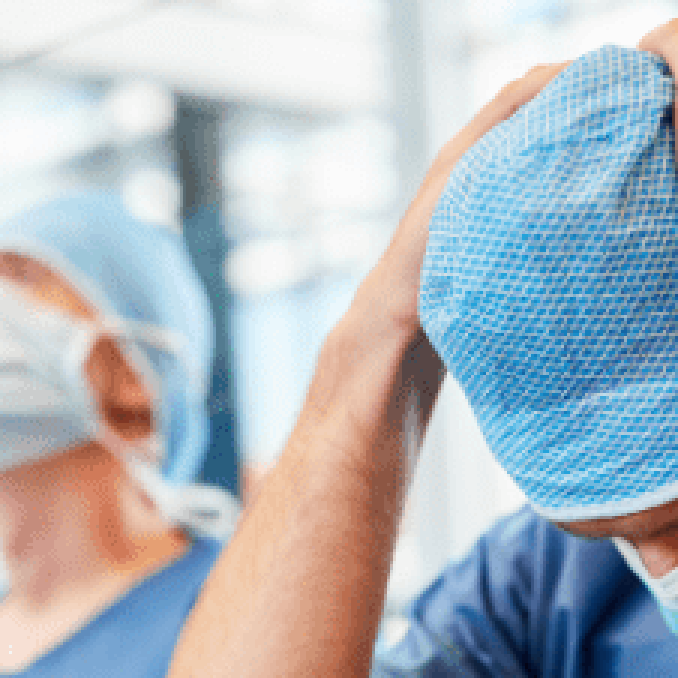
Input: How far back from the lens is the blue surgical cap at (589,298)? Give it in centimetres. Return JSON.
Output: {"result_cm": 123}
